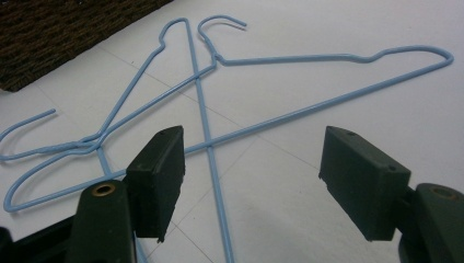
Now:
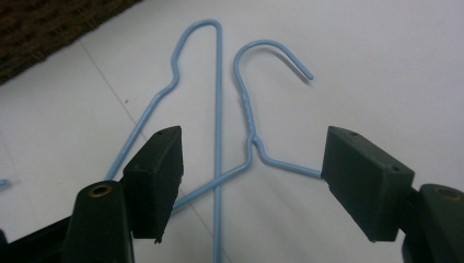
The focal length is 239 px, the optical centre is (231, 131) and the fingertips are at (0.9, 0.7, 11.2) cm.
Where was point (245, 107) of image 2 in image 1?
[207, 43]
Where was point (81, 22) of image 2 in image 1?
[98, 31]
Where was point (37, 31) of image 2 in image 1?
[71, 36]
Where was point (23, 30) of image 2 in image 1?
[63, 35]
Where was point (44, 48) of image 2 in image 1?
[74, 48]
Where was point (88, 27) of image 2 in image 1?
[102, 35]
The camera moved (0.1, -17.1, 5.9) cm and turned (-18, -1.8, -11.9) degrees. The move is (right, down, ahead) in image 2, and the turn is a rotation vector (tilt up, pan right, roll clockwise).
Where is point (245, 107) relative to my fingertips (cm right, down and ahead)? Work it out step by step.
Same point in image 1: (207, 43)
Lens distortion: small
Corrected for the turn = (207, 43) rotated by (18, 1.8, 11.9) degrees = (242, -60)
Parallax in y = -60 − 107 = -167 px
Pixels from centre = -60 − 131 = -191 px
Depth = (focal length × move down − pixels from centre × move ahead) / parallax = (239 × (-17.1) − (-191) × 5.9) / (-167) = (-4086.9 − (-1126.9)) / (-167) = -2960 / (-167) = 17.7 cm
Right of the camera = (x − centre x) × depth / focal length = (245 − 231) × 17.7 / 239 = 1.0 cm
Down from the camera = (y − centre y) × depth / focal length = (107 − 131) × 17.7 / 239 = -1.8 cm
From the fingertips = (right, down, depth) − fingertips = (1.0, -1.8, 17.7) − (0.9, 0.7, 11.2) = (0.1, -2.5, 6.5) cm
If I closed now, would that point be between the fingertips? no
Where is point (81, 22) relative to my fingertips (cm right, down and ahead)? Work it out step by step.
Same point in image 1: (98, 31)
Lens distortion: small
Corrected for the turn = (98, 31) rotated by (18, 1.8, 11.9) degrees = (115, -104)
Parallax in y = -104 − 22 = -126 px
Pixels from centre = -104 − 131 = -235 px
Depth = (focal length × move down − pixels from centre × move ahead) / parallax = (239 × (-17.1) − (-235) × 5.9) / (-126) = (-4086.9 − (-1386.5)) / (-126) = -2700.4 / (-126) = 21.4 cm
Right of the camera ≈ -13.6 cm
Down from the camera ≈ -9.8 cm
From the fingertips = (right, down, depth) − fingertips = (-13.6, -9.8, 21.4) − (0.9, 0.7, 11.2) = (-14.5, -10.5, 10.2) cm
If I closed now, would that point be between the fingertips? no
